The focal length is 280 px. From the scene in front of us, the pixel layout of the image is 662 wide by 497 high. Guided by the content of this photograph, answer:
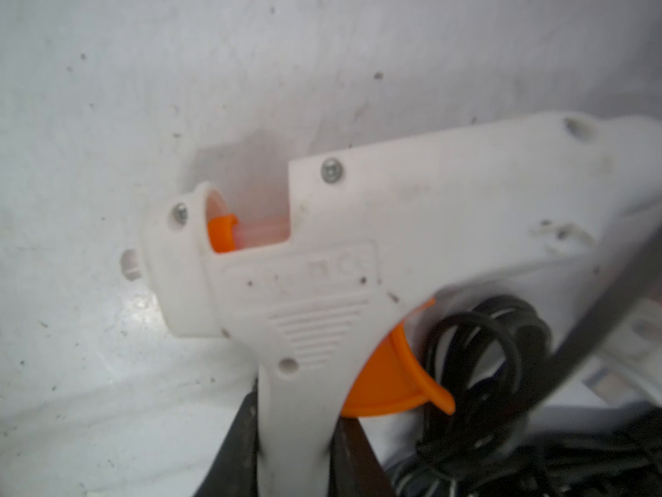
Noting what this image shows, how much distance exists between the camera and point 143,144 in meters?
0.063

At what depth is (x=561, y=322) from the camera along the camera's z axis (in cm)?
9.3

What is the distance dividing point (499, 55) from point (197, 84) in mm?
68

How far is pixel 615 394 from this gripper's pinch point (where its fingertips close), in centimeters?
10.5

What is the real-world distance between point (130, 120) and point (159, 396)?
81 mm

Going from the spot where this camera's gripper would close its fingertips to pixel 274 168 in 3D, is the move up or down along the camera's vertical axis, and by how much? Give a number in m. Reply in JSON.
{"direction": "up", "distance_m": 0.070}

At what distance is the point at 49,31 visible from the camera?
0.176 feet

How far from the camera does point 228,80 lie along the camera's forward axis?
0.202 ft

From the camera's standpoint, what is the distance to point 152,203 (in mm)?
68

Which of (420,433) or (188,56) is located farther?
(420,433)

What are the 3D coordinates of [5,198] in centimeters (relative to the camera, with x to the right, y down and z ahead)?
(-8.6, -1.2, 6.2)

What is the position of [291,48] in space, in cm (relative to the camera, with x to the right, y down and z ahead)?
(-0.9, -4.2, 6.1)

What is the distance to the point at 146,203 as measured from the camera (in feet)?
0.222

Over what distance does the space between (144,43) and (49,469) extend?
0.469ft

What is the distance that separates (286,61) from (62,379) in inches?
4.47

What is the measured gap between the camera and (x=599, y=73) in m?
0.071

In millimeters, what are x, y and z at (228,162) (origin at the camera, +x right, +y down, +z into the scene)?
(-26, -20, 67)

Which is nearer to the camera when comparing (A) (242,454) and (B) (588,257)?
(A) (242,454)

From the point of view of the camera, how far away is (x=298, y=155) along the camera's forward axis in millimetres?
69

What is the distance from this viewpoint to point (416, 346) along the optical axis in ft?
0.297

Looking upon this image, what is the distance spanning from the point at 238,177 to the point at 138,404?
0.266 ft

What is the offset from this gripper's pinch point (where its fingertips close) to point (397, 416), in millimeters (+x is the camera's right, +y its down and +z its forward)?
(34, 3, 5)

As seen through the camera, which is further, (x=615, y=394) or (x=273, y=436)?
(x=615, y=394)

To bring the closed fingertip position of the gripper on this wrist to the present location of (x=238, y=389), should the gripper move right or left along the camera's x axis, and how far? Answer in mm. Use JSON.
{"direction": "left", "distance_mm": 20}

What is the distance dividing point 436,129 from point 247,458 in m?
0.086
